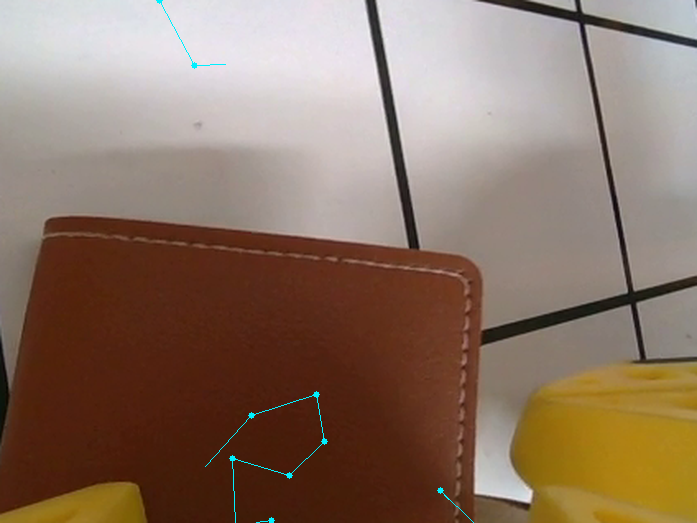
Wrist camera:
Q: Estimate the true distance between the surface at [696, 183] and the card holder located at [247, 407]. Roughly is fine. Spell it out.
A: Twenty-four centimetres
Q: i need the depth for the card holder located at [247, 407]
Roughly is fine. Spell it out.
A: Ten centimetres
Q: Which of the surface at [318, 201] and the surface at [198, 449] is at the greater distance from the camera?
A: The surface at [318, 201]
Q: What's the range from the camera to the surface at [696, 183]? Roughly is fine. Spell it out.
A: Twenty-seven centimetres
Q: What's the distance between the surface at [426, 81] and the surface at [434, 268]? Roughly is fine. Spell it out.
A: Nine centimetres
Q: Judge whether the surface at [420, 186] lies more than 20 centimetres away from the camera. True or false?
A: False
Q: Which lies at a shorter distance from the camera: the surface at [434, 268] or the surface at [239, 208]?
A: The surface at [434, 268]
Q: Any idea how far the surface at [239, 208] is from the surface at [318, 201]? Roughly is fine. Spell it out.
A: Two centimetres
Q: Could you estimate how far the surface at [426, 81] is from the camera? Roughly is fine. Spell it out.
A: Eighteen centimetres
